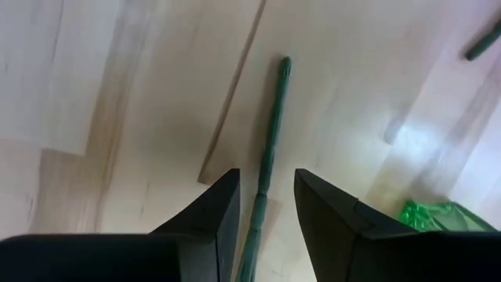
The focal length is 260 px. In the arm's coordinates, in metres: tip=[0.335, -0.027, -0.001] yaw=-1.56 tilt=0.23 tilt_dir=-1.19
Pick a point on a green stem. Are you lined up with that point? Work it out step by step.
Green stem: pixel (267, 157)
Where the gripper would land: (268, 176)
Gap right in the picture ≈ -0.001 m
Gap up in the picture ≈ 0.009 m
Picture right, in the arm's axes = (cos(yaw), sin(yaw)) = (cos(-1.56), sin(-1.56)) = (0.011, -1.000)
Picture up, in the arm's axes = (-sin(yaw), cos(yaw)) = (1.000, 0.011)
Move = gap right · picture right + gap up · picture up = -0.001 · (0.011, -1.000) + 0.009 · (1.000, 0.011) = (0.009, 0.001) m
New position = tip + move = (0.335, -0.027) + (0.009, 0.001) = (0.344, -0.026) m
Distance to move = √(0.009² + 0.001²) = 0.009 m
Lined up (within 0.02 m)? 0.009 < 0.02, so yes
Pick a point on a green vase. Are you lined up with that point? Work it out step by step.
Green vase: pixel (434, 215)
Where the gripper would land: (268, 176)
Gap right in the picture ≈ 0.093 m
Gap up in the picture ≈ -0.030 m
Picture right, in the arm's axes = (cos(yaw), sin(yaw)) = (cos(-1.56), sin(-1.56)) = (0.011, -1.000)
Picture up, in the arm's axes = (-sin(yaw), cos(yaw)) = (1.000, 0.011)
Move = gap right · picture right + gap up · picture up = 0.093 · (0.011, -1.000) + (-0.030) · (1.000, 0.011) = (-0.029, -0.093) m
New position = tip + move = (0.335, -0.027) + (-0.029, -0.093) = (0.306, -0.120) m
Distance to move = √((-0.029)² + (-0.093)²) = 0.097 m
Lined up (within 0.02 m)? 0.097 ≥ 0.02, so no
